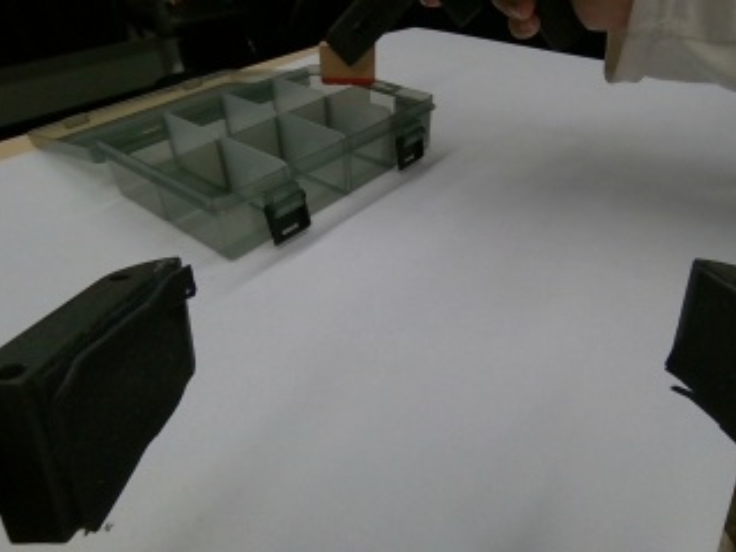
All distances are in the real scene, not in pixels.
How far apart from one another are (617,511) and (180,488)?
0.503 feet

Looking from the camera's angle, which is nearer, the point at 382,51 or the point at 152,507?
the point at 152,507

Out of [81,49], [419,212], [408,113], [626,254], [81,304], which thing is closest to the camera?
[81,304]

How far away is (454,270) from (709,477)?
14.8 cm

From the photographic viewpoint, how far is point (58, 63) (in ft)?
5.413

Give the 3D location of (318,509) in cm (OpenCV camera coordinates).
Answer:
(-1.7, 8.0, 17.3)

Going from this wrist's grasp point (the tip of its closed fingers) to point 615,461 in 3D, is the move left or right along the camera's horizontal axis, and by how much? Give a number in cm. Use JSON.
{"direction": "right", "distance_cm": 7.5}

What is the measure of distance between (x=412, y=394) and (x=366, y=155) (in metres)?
0.183

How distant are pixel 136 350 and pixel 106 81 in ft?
6.509

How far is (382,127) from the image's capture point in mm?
333

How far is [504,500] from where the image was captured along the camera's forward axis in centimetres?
17.1

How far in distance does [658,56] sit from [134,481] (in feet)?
1.098

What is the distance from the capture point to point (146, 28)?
1755mm

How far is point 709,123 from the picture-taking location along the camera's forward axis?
0.427 metres

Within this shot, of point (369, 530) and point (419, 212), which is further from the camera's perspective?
point (419, 212)

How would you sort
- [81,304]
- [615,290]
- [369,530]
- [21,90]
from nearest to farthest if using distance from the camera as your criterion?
[81,304] → [369,530] → [615,290] → [21,90]

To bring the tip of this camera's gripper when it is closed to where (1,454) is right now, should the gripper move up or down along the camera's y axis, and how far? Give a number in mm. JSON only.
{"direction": "down", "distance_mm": 19}

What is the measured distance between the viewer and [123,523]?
0.567ft

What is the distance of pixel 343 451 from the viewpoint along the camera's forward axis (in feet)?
0.622

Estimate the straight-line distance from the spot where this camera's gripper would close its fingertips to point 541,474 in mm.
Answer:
108

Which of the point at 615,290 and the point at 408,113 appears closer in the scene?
the point at 615,290

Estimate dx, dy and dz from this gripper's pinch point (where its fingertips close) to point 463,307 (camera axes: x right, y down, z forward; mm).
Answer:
(31, 14, 139)

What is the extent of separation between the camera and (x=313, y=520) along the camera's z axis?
0.170 m

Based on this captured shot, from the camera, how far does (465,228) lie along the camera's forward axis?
0.306 m

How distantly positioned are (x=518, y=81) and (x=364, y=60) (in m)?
0.270

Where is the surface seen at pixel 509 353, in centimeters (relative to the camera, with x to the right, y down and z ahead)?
(6.5, 3.5, 22.5)

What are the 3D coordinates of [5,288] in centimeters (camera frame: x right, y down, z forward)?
(-19.1, 0.7, 27.5)
